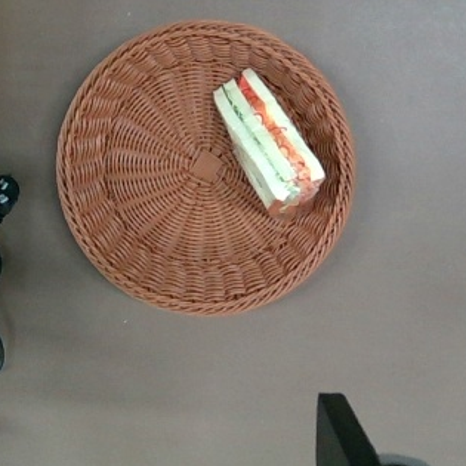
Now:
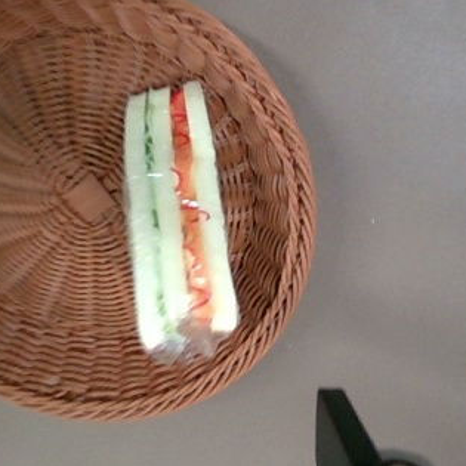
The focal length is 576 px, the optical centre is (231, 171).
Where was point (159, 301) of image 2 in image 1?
[277, 176]
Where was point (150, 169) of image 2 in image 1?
[242, 119]
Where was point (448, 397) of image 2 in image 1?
out of view
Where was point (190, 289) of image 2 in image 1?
[292, 164]
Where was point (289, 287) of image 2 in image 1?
[346, 166]
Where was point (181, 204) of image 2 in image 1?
[268, 129]
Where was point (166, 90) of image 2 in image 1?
[232, 80]
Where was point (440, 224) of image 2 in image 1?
[422, 106]
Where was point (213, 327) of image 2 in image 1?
[312, 178]
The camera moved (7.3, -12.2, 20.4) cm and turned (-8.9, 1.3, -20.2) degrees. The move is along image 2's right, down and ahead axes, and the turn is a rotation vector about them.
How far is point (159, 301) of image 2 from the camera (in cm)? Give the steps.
Same point in image 1: (277, 176)
Lens distortion: small
With the camera's turn undone = (277, 176) rotated by (8.9, -1.3, 20.2) degrees = (276, 101)
Shift in y = 101 - 301 = -200 px
Pixels from centre = 101 - 171 = -70 px
Depth = (focal length × move down - pixels from centre × move ahead) / shift = (576 × (-12.2) - (-70) × 20.4) / (-200) = (-7027.2 - (-1428)) / (-200) = -5599.2 / (-200) = 28.0 cm
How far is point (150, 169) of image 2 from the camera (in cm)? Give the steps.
Same point in image 1: (242, 119)
Lens distortion: small
With the camera's turn undone = (242, 119) rotated by (8.9, -1.3, 20.2) degrees = (263, 34)
Shift in y = 34 - 169 = -135 px
Pixels from centre = 34 - 171 = -137 px
Depth = (focal length × move down - pixels from centre × move ahead) / shift = (576 × (-12.2) - (-137) × 20.4) / (-135) = (-7027.2 - (-2794.8)) / (-135) = -4232.4 / (-135) = 31.4 cm
